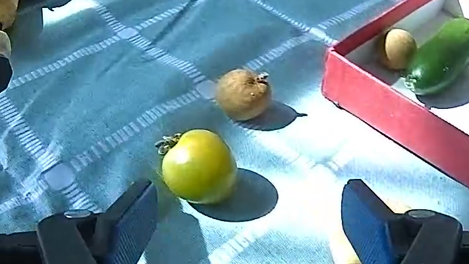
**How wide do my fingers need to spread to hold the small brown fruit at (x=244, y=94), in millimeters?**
31 millimeters

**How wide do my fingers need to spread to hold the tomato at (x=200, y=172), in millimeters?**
35 millimeters

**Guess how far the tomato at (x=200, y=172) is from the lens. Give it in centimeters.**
22.0 centimeters

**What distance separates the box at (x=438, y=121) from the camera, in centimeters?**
24.2 centimeters

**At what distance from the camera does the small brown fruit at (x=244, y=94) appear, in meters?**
0.271 meters

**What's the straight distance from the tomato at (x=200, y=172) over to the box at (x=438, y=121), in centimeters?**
12.4 centimeters

